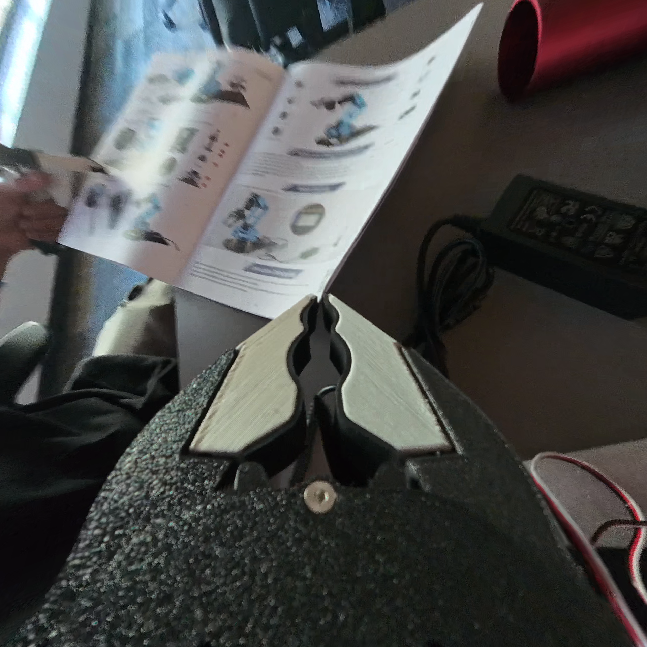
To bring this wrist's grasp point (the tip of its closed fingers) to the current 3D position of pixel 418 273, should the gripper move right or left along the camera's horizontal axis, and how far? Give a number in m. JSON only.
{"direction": "right", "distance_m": 0.068}

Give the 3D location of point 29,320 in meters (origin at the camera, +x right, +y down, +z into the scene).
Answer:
(-1.346, -0.013, 1.241)

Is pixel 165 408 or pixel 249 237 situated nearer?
pixel 165 408

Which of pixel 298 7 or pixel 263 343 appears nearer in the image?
pixel 263 343

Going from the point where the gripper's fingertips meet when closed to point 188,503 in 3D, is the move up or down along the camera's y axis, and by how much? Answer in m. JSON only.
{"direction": "down", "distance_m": 0.051}

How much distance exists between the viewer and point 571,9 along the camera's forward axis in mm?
174

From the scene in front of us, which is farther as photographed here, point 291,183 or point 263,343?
point 291,183

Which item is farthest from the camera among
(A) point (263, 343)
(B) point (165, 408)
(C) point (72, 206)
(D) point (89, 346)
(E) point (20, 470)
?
(D) point (89, 346)

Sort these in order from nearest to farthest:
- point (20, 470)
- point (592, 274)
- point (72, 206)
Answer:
point (592, 274), point (20, 470), point (72, 206)

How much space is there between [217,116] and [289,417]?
373 mm

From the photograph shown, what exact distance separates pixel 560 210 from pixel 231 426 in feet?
0.694

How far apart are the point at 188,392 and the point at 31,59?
291.1cm

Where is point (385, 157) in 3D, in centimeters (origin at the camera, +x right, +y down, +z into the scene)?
(5.5, -14.7, 24.1)

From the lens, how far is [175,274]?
274 millimetres

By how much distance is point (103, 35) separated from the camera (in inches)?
90.48

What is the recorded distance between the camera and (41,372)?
124.2 cm

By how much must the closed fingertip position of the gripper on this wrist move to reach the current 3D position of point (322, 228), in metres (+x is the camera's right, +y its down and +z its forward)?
(0.000, -0.069, 0.090)

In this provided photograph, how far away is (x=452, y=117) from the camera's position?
242mm

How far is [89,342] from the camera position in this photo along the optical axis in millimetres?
1288

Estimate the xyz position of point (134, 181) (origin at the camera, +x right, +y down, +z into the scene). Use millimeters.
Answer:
(-223, -168, 320)

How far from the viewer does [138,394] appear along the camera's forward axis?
37.0 centimetres

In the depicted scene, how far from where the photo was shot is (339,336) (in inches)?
3.98

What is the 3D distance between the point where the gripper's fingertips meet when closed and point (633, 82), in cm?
29.4

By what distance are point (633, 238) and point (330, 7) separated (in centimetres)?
226.2

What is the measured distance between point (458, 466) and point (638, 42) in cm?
31.6

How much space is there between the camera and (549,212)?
0.537 ft

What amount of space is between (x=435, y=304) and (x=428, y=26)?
12.59 inches
